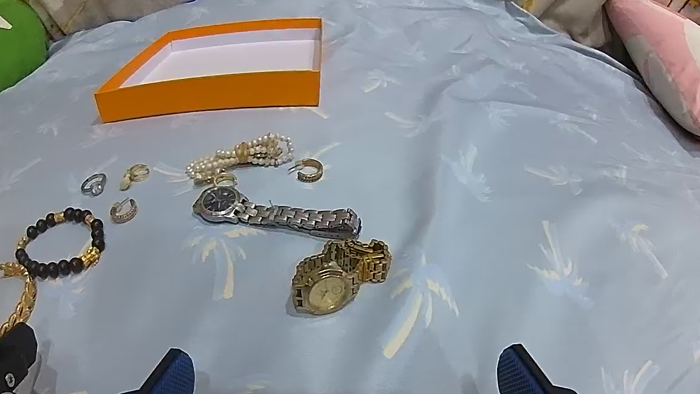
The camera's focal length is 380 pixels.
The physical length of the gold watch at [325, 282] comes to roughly 5.0 cm.
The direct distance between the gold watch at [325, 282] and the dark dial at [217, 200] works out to 8.6 cm.
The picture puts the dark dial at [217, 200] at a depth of 19.5 cm.
